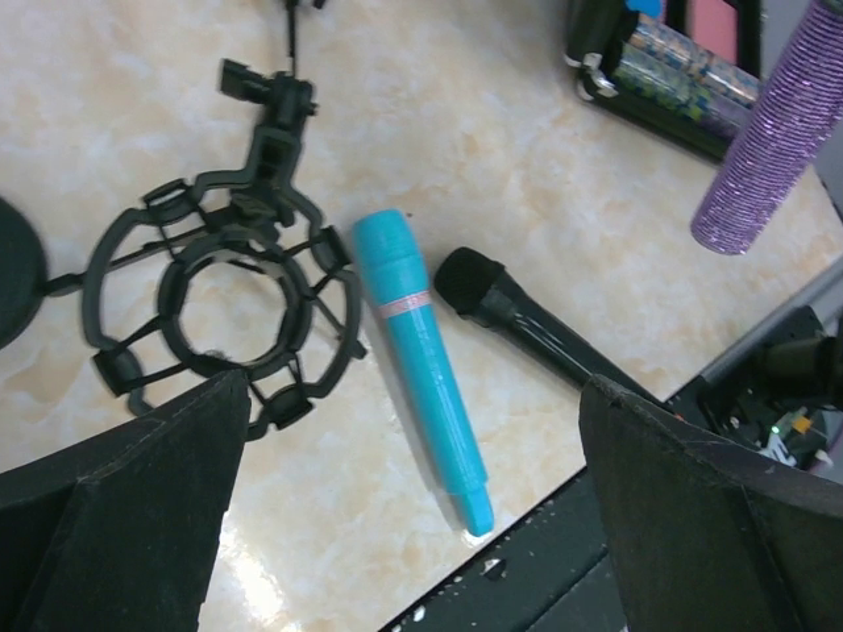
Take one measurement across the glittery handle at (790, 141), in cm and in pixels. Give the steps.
Actual size ≈ 3.6 cm
Endpoints: (752, 117), (814, 156)
Size in the image = √((814 - 752)² + (156 - 117)²) = 73 px
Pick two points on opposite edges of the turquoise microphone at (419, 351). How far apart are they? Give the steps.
Actual size ≈ 23.3 cm
Endpoints: (373, 213), (480, 534)
Size in the image = √((480 - 373)² + (534 - 213)²) = 338 px
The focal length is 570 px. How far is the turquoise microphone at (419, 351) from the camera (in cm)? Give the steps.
Depth = focal length · actual size / size in the image = 570 · 23.3 / 338 = 39.3 cm
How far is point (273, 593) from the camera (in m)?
0.355
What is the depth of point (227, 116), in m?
0.401
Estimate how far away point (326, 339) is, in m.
0.398
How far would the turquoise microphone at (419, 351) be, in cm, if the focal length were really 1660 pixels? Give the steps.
Depth = focal length · actual size / size in the image = 1660 · 23.3 / 338 = 114.4 cm
